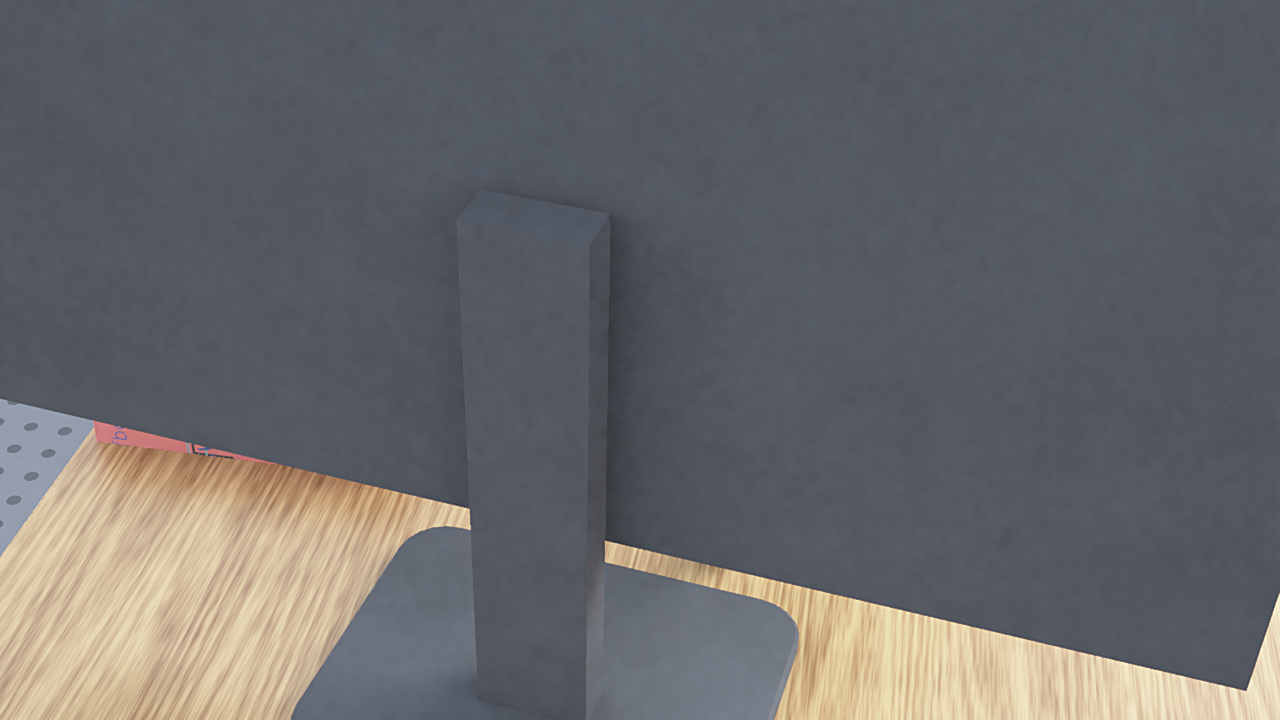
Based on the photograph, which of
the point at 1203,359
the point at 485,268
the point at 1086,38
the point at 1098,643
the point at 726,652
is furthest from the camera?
the point at 726,652

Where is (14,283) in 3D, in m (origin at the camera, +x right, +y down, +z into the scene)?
(-0.294, -0.036, 0.789)

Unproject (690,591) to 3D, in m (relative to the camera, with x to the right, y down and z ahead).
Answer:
(0.026, 0.121, 0.877)

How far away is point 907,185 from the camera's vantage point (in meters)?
0.616

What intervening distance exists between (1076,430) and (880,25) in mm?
181

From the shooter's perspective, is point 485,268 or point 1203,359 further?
point 485,268

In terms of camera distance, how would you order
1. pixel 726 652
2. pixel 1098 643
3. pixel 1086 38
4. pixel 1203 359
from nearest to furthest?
1. pixel 1086 38
2. pixel 1203 359
3. pixel 1098 643
4. pixel 726 652

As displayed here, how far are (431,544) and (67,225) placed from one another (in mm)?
260

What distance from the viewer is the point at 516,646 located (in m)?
0.782

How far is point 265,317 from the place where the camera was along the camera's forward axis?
2.466 feet

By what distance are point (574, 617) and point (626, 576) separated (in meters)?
0.129

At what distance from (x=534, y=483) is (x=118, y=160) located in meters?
0.228

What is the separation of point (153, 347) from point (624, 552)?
10.95 inches

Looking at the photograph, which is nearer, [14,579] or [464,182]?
[464,182]

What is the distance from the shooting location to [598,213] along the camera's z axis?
2.169ft

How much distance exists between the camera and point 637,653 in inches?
33.08

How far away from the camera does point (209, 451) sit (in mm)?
971

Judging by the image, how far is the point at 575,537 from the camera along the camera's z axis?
73.1 centimetres

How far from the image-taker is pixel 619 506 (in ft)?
2.457

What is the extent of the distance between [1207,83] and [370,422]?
394mm

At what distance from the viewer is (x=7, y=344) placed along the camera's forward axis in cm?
81.4

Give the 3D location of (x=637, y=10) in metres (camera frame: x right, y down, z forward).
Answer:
(-0.001, -0.127, 0.610)

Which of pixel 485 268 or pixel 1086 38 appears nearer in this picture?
pixel 1086 38
